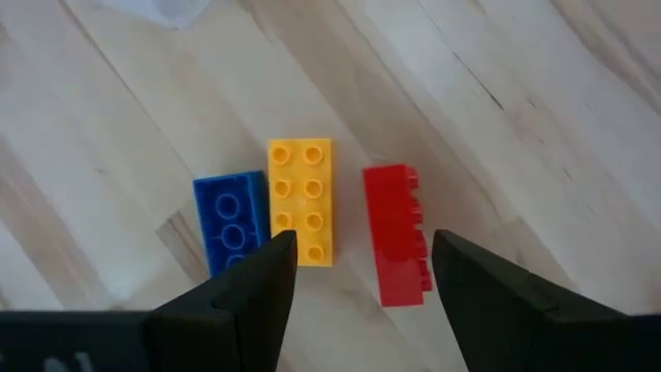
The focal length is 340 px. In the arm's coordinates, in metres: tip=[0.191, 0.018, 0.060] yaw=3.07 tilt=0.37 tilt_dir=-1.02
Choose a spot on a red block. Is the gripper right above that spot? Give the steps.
Red block: pixel (390, 181)
Where the gripper would land: (378, 225)
Offset right in the image ≈ 0.005 m
Offset up in the image ≈ 0.019 m
Image right, in the arm's axes = (cos(yaw), sin(yaw)) = (cos(3.07), sin(3.07)) = (-0.997, 0.072)
Image up, in the arm's axes = (-sin(yaw), cos(yaw)) = (-0.072, -0.997)
Move = offset right × image right + offset up × image up = 0.005 × (-0.997, 0.072) + 0.019 × (-0.072, -0.997) = (-0.006, -0.019) m
Target = tip + move = (0.191, 0.018) + (-0.006, -0.019) = (0.185, -0.001) m
Length of the move = √((-0.006)² + (-0.019)²) = 0.01992 m
Lined up (within 0.02 m)? 0.01992 < 0.02, so yes
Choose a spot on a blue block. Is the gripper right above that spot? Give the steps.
Blue block: pixel (232, 194)
Where the gripper would land: (378, 225)
Offset right in the image ≈ -0.073 m
Offset up in the image ≈ 0.011 m
Image right, in the arm's axes = (cos(yaw), sin(yaw)) = (cos(3.07), sin(3.07)) = (-0.997, 0.072)
Image up, in the arm's axes = (-sin(yaw), cos(yaw)) = (-0.072, -0.997)
Move = offset right × image right + offset up × image up = -0.073 × (-0.997, 0.072) + 0.011 × (-0.072, -0.997) = (0.072, -0.016) m
Target = tip + move = (0.191, 0.018) + (0.072, -0.016) = (0.263, 0.002) m
Length of the move = √(0.072² + (-0.016)²) = 0.074 m
Lined up (within 0.02 m)? 0.074 ≥ 0.02, so no
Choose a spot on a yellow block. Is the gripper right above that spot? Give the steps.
Yellow block: pixel (300, 156)
Where the gripper would land: (378, 225)
Offset right in the image ≈ -0.039 m
Offset up in the image ≈ 0.030 m
Image right, in the arm's axes = (cos(yaw), sin(yaw)) = (cos(3.07), sin(3.07)) = (-0.997, 0.072)
Image up, in the arm's axes = (-sin(yaw), cos(yaw)) = (-0.072, -0.997)
Move = offset right × image right + offset up × image up = -0.039 × (-0.997, 0.072) + 0.030 × (-0.072, -0.997) = (0.037, -0.033) m
Target = tip + move = (0.191, 0.018) + (0.037, -0.033) = (0.228, -0.015) m
Length of the move = √(0.037² + (-0.033)²) = 0.050 m
Lined up (within 0.02 m)? 0.050 ≥ 0.02, so no
